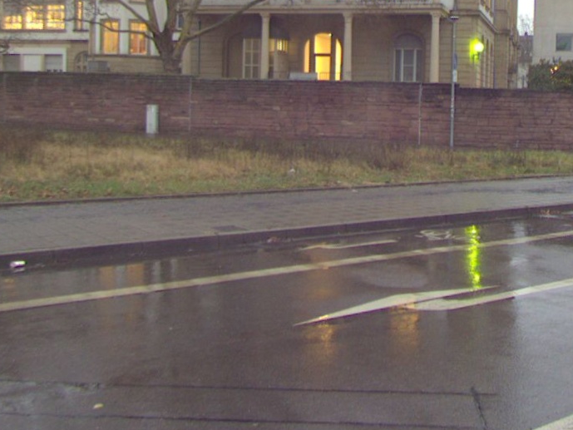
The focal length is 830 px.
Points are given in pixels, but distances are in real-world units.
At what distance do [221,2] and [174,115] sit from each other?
1466 cm

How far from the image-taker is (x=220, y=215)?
11.2m

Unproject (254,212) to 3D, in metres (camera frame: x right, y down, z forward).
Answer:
(-0.41, -0.04, 11.42)

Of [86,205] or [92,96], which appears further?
[92,96]

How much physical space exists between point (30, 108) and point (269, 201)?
2595 cm

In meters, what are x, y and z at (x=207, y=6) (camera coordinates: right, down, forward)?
(-4.12, -10.50, 42.71)

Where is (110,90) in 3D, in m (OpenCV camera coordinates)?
(-7.21, -4.97, 34.14)

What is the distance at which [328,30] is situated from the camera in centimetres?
4400

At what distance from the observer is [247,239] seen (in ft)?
33.3

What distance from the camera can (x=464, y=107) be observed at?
29980mm

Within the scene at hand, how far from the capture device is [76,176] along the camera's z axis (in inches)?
528

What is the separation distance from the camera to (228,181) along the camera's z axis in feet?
46.5

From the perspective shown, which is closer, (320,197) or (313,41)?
(320,197)

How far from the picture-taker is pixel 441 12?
39.1 meters

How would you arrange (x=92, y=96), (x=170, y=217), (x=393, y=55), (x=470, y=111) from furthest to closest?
(x=393, y=55), (x=92, y=96), (x=470, y=111), (x=170, y=217)

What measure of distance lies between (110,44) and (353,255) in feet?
210

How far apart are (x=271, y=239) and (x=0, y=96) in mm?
29375

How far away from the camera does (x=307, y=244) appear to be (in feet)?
32.9

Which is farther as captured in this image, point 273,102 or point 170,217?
point 273,102

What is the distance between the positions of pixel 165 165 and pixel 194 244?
21.2 ft

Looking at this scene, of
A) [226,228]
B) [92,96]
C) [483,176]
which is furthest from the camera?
[92,96]

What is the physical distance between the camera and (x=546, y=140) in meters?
30.0

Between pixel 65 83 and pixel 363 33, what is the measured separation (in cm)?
1625
